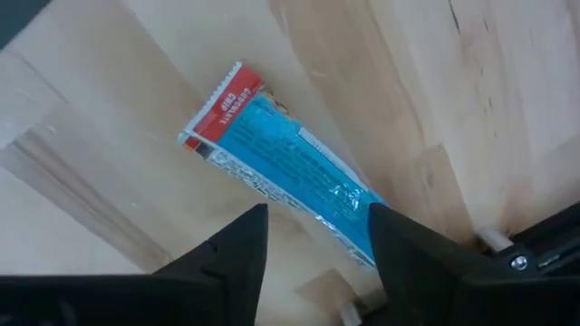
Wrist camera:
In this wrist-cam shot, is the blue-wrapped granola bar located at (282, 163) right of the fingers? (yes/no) No
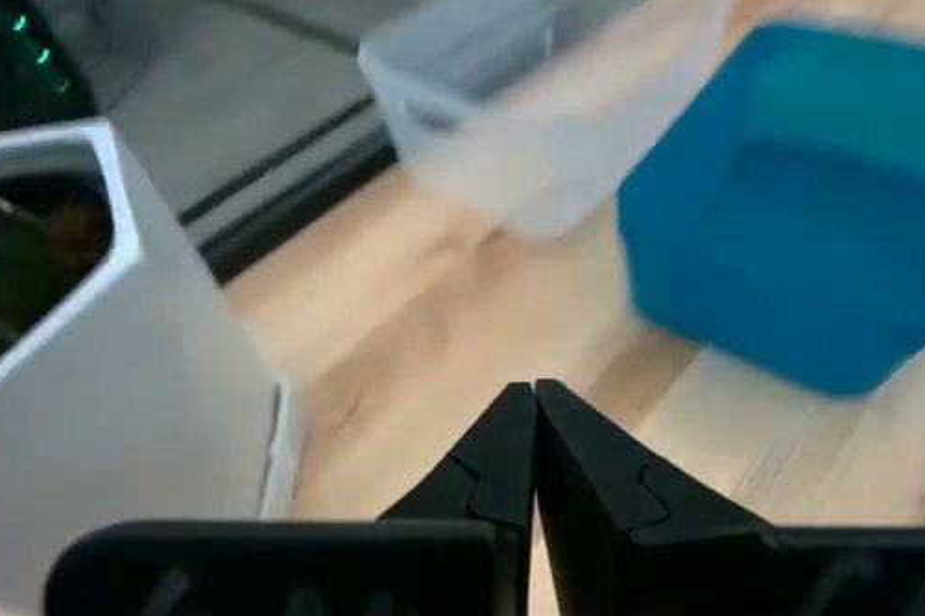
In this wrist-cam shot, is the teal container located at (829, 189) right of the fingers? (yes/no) Yes
